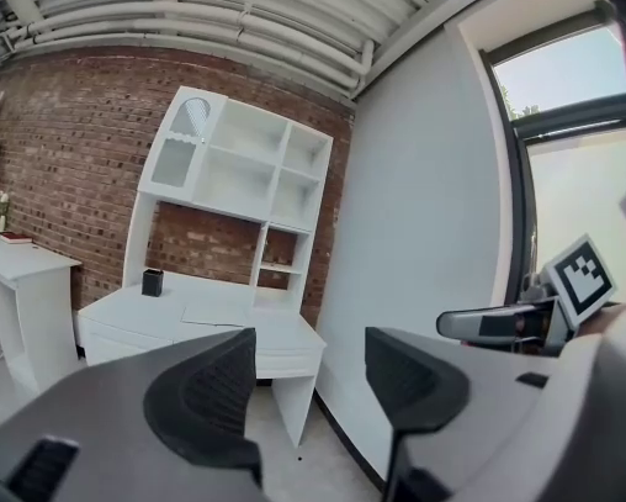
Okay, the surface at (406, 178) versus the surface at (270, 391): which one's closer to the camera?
The surface at (406, 178)

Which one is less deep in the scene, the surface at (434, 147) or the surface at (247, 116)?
The surface at (434, 147)

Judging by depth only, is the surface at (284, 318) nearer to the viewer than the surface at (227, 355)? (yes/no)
No

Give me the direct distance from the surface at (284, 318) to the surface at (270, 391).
713 millimetres

